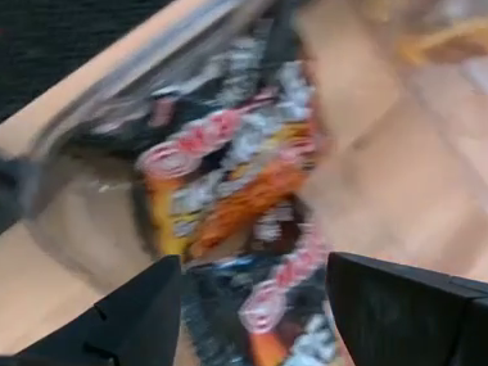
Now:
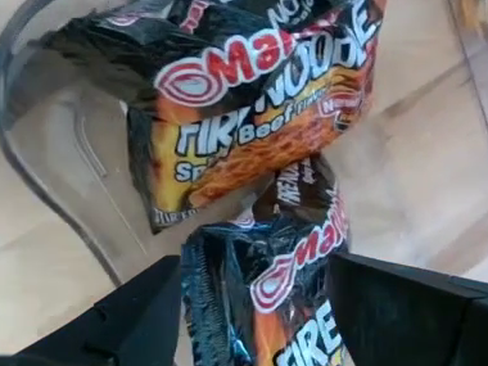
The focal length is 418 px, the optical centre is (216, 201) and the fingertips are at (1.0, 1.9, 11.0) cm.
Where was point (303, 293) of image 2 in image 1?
[292, 312]
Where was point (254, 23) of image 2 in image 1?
[208, 107]
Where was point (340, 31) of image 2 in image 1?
[278, 99]
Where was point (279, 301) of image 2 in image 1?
[271, 321]
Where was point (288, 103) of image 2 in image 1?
[253, 159]
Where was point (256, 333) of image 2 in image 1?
[253, 351]
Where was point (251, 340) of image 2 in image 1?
[250, 358]
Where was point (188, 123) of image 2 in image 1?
[173, 190]
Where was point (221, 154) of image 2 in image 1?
[208, 209]
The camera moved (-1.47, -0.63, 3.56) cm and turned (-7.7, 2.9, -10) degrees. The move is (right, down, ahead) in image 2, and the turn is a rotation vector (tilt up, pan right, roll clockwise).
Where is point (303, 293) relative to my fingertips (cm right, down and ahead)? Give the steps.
Same point in image 1: (292, 312)
Lens distortion: small
Without the rotation = (292, 312) rotated by (7.7, -2.9, 10) degrees = (254, 263)
Disparity in x = 254 − 303 = -49 px
Pixels from centre = 254 − 216 = 38 px
Depth = (focal length × move right − pixels from centre × move ahead) ÷ disparity = (418 × (-1.47) − 38 × 3.56) ÷ (-49) = (-614.46 − 135.28) ÷ (-49) = -749.74 ÷ (-49) = 15.3 cm
Right of the camera = (x − centre x) × depth ÷ focal length = (303 − 216) × 15.3 ÷ 418 = 3.2 cm
Down from the camera = (y − centre y) × depth ÷ focal length = (293 − 201) × 15.3 ÷ 418 = 3.4 cm
From the fingertips = (right, down, depth) − fingertips = (3.2, 3.4, 15.3) − (1.0, 1.9, 11.0) = (2.2, 1.5, 4.3) cm
Between the fingers? no
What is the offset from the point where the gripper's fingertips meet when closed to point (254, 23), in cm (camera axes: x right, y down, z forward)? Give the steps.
Same point in image 1: (208, 107)
Lens distortion: small
Without the rotation = (208, 107) rotated by (7.7, -2.9, 10) degrees = (208, 44)
Disparity in x = 208 − 254 = -46 px
Pixels from centre = 208 − 216 = -8 px
Depth = (focal length × move right − pixels from centre × move ahead) ÷ disparity = (418 × (-1.47) − (-8) × 3.56) ÷ (-46) = (-614.46 − (-28.48)) ÷ (-46) = -585.98 ÷ (-46) = 12.7 cm
Right of the camera = (x − centre x) × depth ÷ focal length = (254 − 216) × 12.7 ÷ 418 = 1.2 cm
Down from the camera = (y − centre y) × depth ÷ focal length = (23 − 201) × 12.7 ÷ 418 = -5.4 cm
From the fingertips = (right, down, depth) − fingertips = (1.2, -5.4, 12.7) − (1.0, 1.9, 11.0) = (0.2, -7.3, 1.7) cm
Between the fingers? no
